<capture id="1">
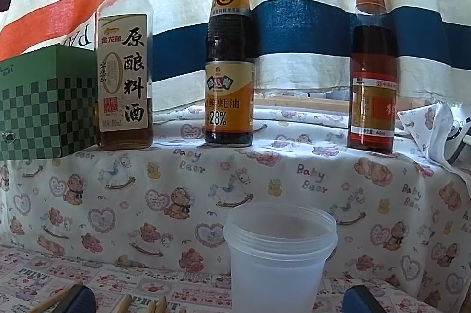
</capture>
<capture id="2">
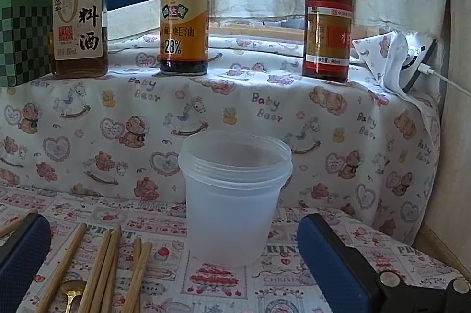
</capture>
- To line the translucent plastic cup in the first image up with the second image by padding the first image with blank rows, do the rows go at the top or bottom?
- Bottom.
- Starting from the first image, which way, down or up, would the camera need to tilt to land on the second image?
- Down.
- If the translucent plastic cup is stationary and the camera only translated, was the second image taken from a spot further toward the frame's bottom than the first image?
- Yes.
